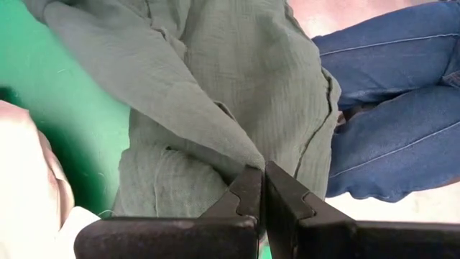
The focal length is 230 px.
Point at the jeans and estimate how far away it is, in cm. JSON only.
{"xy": [390, 57], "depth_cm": 49.1}
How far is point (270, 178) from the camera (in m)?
0.085
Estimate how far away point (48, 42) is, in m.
0.288
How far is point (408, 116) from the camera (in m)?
0.474
